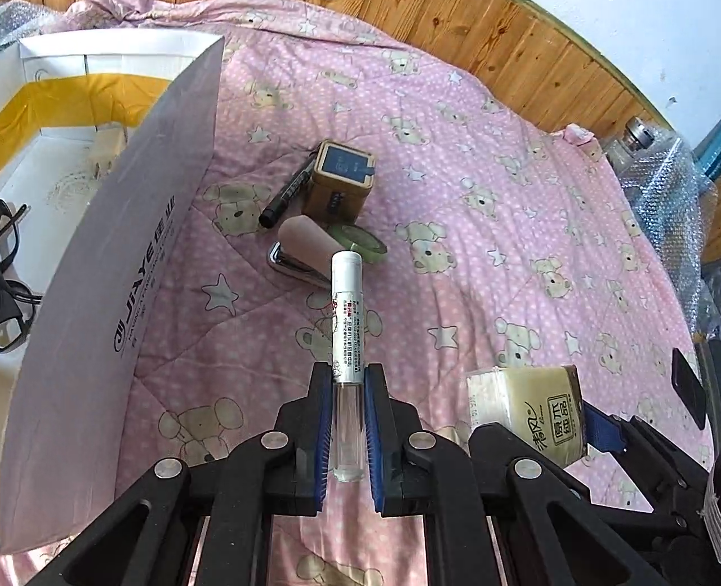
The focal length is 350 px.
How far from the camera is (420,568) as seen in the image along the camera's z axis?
17.4 centimetres

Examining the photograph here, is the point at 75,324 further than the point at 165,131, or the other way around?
the point at 165,131

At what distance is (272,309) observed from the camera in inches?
9.25

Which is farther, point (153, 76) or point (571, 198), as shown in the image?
point (571, 198)

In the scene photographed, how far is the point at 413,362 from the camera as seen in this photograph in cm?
25.1

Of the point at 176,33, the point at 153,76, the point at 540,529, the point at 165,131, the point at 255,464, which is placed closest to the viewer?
the point at 540,529

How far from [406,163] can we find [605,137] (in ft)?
1.891

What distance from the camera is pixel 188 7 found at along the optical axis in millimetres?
358

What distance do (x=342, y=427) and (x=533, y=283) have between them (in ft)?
0.990

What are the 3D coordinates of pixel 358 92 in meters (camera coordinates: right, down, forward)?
(0.000, -0.269, 0.410)

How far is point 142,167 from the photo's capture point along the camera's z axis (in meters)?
0.133

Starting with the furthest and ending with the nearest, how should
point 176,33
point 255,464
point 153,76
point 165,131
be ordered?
1. point 153,76
2. point 176,33
3. point 165,131
4. point 255,464

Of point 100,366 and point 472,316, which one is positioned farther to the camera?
point 472,316

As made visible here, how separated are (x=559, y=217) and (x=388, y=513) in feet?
1.603

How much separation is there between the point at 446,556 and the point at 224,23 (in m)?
0.622

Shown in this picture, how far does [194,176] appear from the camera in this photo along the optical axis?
23.3cm

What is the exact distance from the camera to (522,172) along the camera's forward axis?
0.463 metres

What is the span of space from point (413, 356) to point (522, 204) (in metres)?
0.291

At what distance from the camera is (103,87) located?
19.5cm

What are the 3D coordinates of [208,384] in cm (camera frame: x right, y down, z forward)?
(-9.3, 5.7, 19.4)

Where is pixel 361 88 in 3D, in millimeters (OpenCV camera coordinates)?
(3, -277, 412)

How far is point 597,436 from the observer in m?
0.147

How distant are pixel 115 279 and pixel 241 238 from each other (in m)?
0.127
